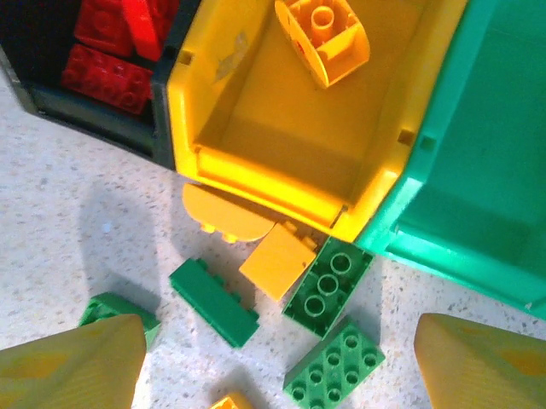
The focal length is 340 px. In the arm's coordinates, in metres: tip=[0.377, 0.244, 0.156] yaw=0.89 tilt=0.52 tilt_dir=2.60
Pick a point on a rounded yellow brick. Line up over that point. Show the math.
Rounded yellow brick: pixel (324, 43)
Spot straight below the gripper: (294, 274)
Offset right in the image ≈ 0.021 m
Offset up in the image ≈ 0.136 m
Image right, in the arm's axes = (cos(yaw), sin(yaw)) = (cos(0.89), sin(0.89)) = (0.629, 0.777)
Image up, in the arm's axes = (-sin(yaw), cos(yaw)) = (-0.777, 0.629)
Move = offset right × image right + offset up × image up = 0.021 × (0.629, 0.777) + 0.136 × (-0.777, 0.629) = (-0.092, 0.102) m
New position = tip + move = (0.377, 0.244) + (-0.092, 0.102) = (0.285, 0.346) m
Length of the move = √((-0.092)² + 0.102²) = 0.137 m
Lined up before moving (within 0.02 m)? 0.137 ≥ 0.02, so no
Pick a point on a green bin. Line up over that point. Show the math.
Green bin: pixel (478, 170)
Spot straight below the gripper: (294, 274)
Offset right in the image ≈ 0.123 m
Offset up in the image ≈ 0.065 m
Image right, in the arm's axes = (cos(yaw), sin(yaw)) = (cos(0.89), sin(0.89)) = (0.629, 0.777)
Image up, in the arm's axes = (-sin(yaw), cos(yaw)) = (-0.777, 0.629)
Move = offset right × image right + offset up × image up = 0.123 × (0.629, 0.777) + 0.065 × (-0.777, 0.629) = (0.027, 0.136) m
New position = tip + move = (0.377, 0.244) + (0.027, 0.136) = (0.404, 0.380) m
Length of the move = √(0.027² + 0.136²) = 0.139 m
Lined up before moving (within 0.02 m)? 0.139 ≥ 0.02, so no
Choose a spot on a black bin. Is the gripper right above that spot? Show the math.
Black bin: pixel (94, 115)
Spot straight below the gripper: (294, 274)
Offset right in the image ≈ -0.124 m
Offset up in the image ≈ 0.101 m
Image right, in the arm's axes = (cos(yaw), sin(yaw)) = (cos(0.89), sin(0.89)) = (0.629, 0.777)
Image up, in the arm's axes = (-sin(yaw), cos(yaw)) = (-0.777, 0.629)
Move = offset right × image right + offset up × image up = -0.124 × (0.629, 0.777) + 0.101 × (-0.777, 0.629) = (-0.156, -0.033) m
New position = tip + move = (0.377, 0.244) + (-0.156, -0.033) = (0.221, 0.211) m
Length of the move = √((-0.156)² + (-0.033)²) = 0.159 m
Lined up (within 0.02 m)? 0.159 ≥ 0.02, so no
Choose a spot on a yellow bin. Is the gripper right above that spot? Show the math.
Yellow bin: pixel (256, 183)
Spot straight below the gripper: (294, 274)
Offset right in the image ≈ -0.021 m
Offset up in the image ≈ 0.056 m
Image right, in the arm's axes = (cos(yaw), sin(yaw)) = (cos(0.89), sin(0.89)) = (0.629, 0.777)
Image up, in the arm's axes = (-sin(yaw), cos(yaw)) = (-0.777, 0.629)
Move = offset right × image right + offset up × image up = -0.021 × (0.629, 0.777) + 0.056 × (-0.777, 0.629) = (-0.057, 0.019) m
New position = tip + move = (0.377, 0.244) + (-0.057, 0.019) = (0.320, 0.263) m
Length of the move = √((-0.057)² + 0.019²) = 0.060 m
Lined up (within 0.02 m)? 0.060 ≥ 0.02, so no
